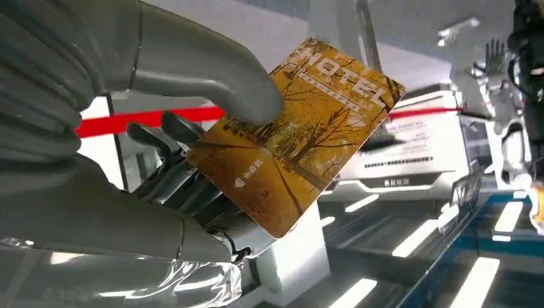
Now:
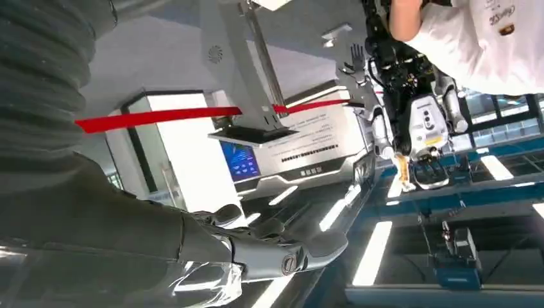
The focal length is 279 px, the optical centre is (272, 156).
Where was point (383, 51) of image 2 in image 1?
[536, 49]
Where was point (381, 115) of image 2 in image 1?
[519, 132]
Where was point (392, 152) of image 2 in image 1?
[529, 181]
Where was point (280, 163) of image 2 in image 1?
[363, 168]
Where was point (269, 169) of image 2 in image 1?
[349, 172]
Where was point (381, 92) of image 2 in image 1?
[523, 102]
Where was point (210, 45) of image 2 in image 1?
[318, 37]
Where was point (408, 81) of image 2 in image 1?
out of view
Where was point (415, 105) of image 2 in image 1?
out of view
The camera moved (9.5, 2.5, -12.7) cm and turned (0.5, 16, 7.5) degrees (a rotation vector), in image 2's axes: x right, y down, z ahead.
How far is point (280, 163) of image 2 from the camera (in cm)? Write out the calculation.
Same point in image 1: (363, 168)
Lens distortion: small
Without the rotation = (363, 168) rotated by (-0.5, -16, -7.5) degrees = (283, 163)
Disparity in x = 283 - 280 = 3 px, too small to triangulate
Estimated depth ≈ 892.3 cm
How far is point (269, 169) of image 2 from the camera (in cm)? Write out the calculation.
Same point in image 1: (349, 172)
Lens distortion: small
Without the rotation = (349, 172) rotated by (-0.5, -16, -7.5) degrees = (271, 169)
Disparity in x = 271 - 269 = 2 px, too small to triangulate
Estimated depth ≈ 913.3 cm
